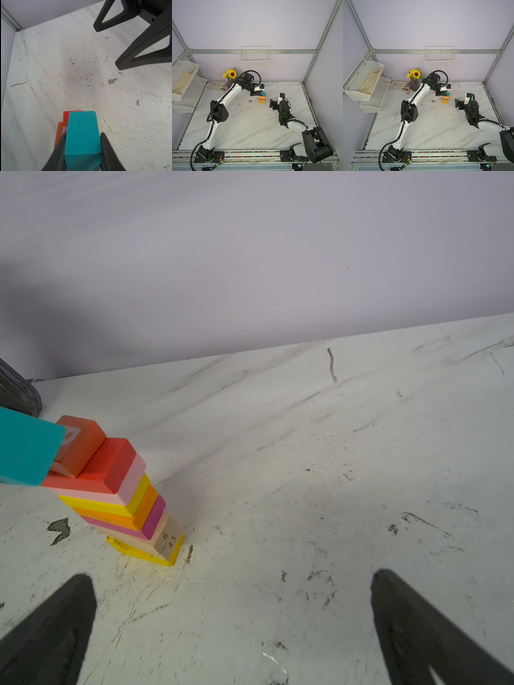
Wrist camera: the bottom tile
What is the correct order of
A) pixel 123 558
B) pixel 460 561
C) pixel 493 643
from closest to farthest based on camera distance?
pixel 493 643 → pixel 460 561 → pixel 123 558

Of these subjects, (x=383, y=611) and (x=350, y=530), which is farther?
(x=350, y=530)

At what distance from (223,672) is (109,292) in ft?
1.505

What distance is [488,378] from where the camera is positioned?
34.0cm

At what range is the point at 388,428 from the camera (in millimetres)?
317

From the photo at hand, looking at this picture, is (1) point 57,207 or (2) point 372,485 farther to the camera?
(1) point 57,207

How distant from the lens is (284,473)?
300 millimetres

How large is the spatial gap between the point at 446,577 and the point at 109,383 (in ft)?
1.566

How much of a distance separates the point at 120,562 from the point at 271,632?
0.477ft

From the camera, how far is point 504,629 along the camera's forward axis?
0.664 feet

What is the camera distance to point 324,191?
13.22 inches

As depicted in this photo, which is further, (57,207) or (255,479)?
(57,207)

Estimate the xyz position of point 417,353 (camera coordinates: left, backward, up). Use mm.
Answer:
(-197, -383, 87)

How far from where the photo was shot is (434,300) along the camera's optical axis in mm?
414

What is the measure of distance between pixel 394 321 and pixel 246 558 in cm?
36.8

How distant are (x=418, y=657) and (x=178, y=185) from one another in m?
0.432

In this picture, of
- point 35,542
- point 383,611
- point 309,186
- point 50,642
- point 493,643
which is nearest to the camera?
point 50,642

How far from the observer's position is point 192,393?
0.407 m

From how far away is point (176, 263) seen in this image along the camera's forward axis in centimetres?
38.9

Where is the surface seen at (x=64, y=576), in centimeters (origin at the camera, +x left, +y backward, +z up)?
(18.2, -26.0, -13.1)

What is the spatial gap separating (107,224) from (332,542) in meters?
0.441

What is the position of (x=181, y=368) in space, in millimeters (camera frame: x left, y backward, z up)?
(123, -452, 89)

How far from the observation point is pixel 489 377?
0.340 metres
